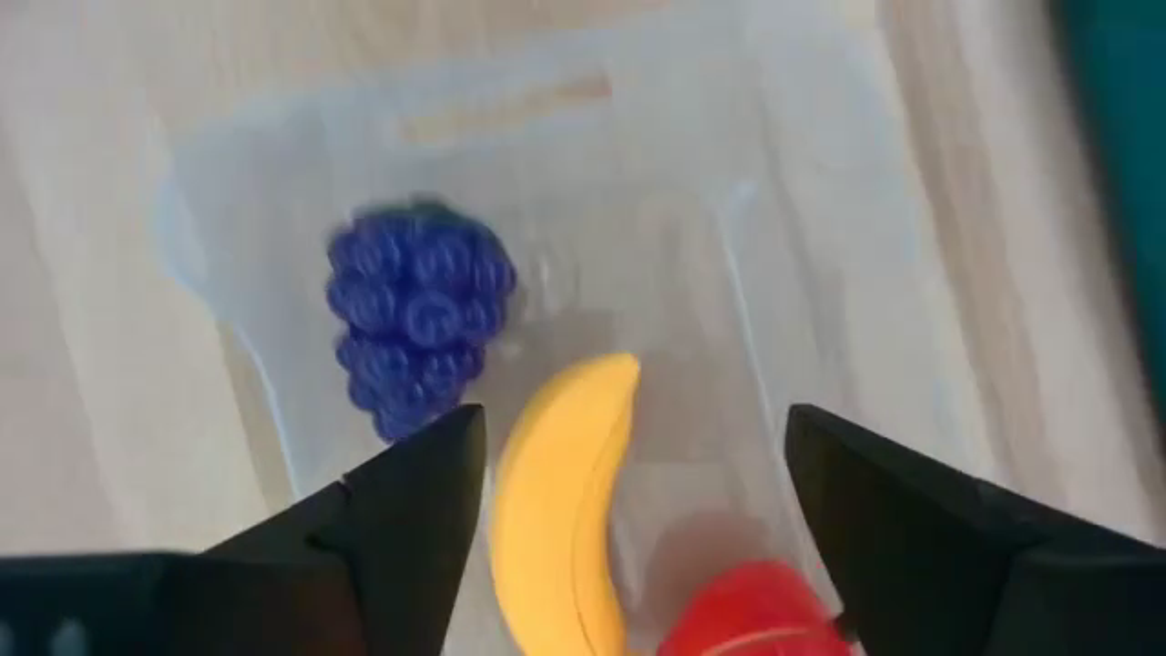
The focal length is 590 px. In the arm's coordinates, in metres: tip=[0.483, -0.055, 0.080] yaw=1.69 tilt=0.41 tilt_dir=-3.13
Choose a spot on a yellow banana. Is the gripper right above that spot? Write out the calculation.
Yellow banana: at (572, 429)
Going straight down, the gripper lands at: (616, 415)
Gap right in the image ≈ -0.013 m
Gap up in the image ≈ -0.004 m
Image right, in the arm's axes = (cos(yaw), sin(yaw)) = (cos(1.69), sin(1.69)) = (-0.119, 0.993)
Image up, in the arm's axes = (-sin(yaw), cos(yaw)) = (-0.993, -0.119)
Move = gap right · image right + gap up · image up = -0.013 · (-0.119, 0.993) + (-0.004) · (-0.993, -0.119) = (0.006, -0.012) m
Goal = tip + move = (0.483, -0.055) + (0.006, -0.012) = (0.489, -0.067) m
Length of the move = √(0.006² + (-0.012)²) = 0.013 m
Lined up (within 0.02 m)? 0.013 < 0.02, so yes
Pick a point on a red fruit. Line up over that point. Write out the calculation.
Red fruit: at (755, 616)
Going straight down, the gripper lands at: (616, 415)
Gap right in the image ≈ 0.034 m
Gap up in the image ≈ -0.050 m
Image right, in the arm's axes = (cos(yaw), sin(yaw)) = (cos(1.69), sin(1.69)) = (-0.119, 0.993)
Image up, in the arm's axes = (-sin(yaw), cos(yaw)) = (-0.993, -0.119)
Move = gap right · image right + gap up · image up = 0.034 · (-0.119, 0.993) + (-0.050) · (-0.993, -0.119) = (0.046, 0.040) m
Goal = tip + move = (0.483, -0.055) + (0.046, 0.040) = (0.529, -0.015) m
Length of the move = √(0.046² + 0.040²) = 0.061 m
Lined up before moving (within 0.02 m)? 0.061 ≥ 0.02, so no
